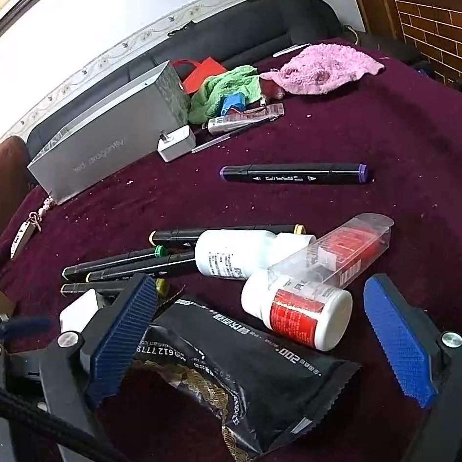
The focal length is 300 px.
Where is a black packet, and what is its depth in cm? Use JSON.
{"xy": [245, 371], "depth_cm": 12.2}
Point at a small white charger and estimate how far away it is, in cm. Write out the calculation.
Position in the image: (176, 142)
Edge pixels: (158, 153), (194, 135)
Size in pixels = sqrt((194 - 158)^2 + (153 - 135)^2) = 40 px
True size ≈ 5.4 cm
Depth = focal length * true size / size in pixels = 300 * 5.4 / 40 = 40.5 cm
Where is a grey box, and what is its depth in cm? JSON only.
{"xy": [108, 144], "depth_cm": 41.3}
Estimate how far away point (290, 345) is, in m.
0.136
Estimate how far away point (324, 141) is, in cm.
28.9
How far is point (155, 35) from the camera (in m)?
1.375
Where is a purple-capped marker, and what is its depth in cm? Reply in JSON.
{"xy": [296, 174], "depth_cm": 25.3}
